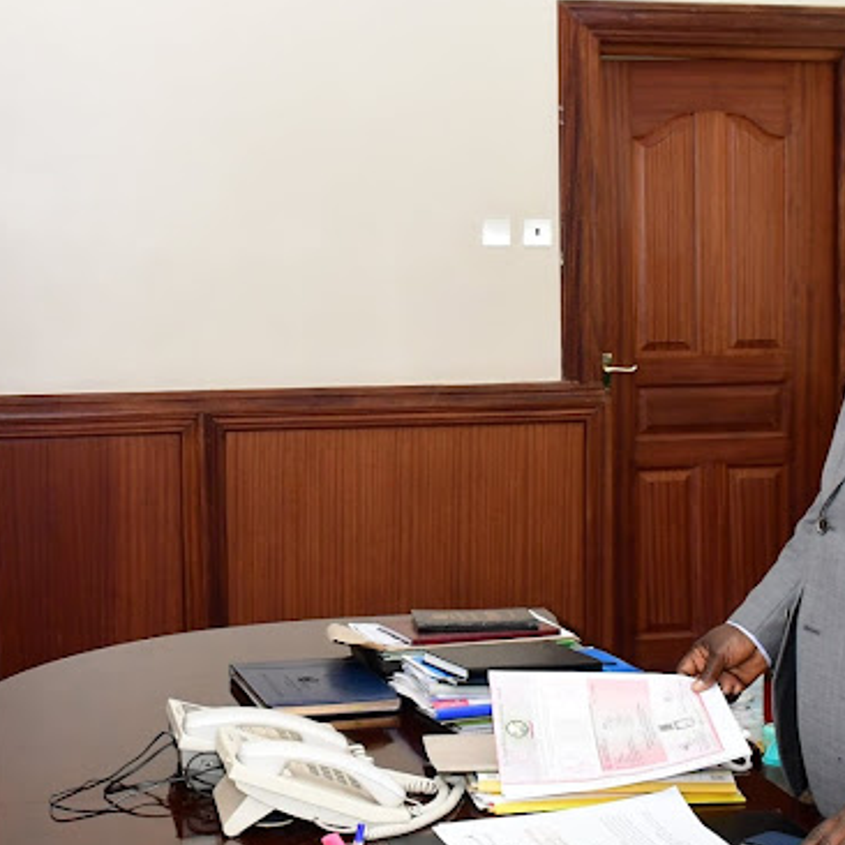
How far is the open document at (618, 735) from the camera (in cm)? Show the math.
Endpoints: (494, 743), (736, 718)
Real size ≈ 28.5 cm
Apparent size = √((736 − 494)² + (743 − 718)²) = 243 px
Focal length ≈ 1680 px
Depth = focal length × real size ÷ apparent size = 1680 × 28.5 ÷ 243 = 197.0 cm
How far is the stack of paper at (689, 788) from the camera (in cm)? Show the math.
Endpoints: (470, 795), (738, 788)
Real size ≈ 29.8 cm
Apparent size = √((738 − 470)² + (795 − 788)²) = 268 px
Depth = focal length × real size ÷ apparent size = 1680 × 29.8 ÷ 268 = 186.8 cm
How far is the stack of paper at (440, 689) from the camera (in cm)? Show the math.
Endpoints: (392, 673), (491, 715)
Real size ≈ 14.1 cm
Apparent size = √((491 − 392)² + (715 − 673)²) = 108 px
Depth = focal length × real size ÷ apparent size = 1680 × 14.1 ÷ 108 = 219.3 cm
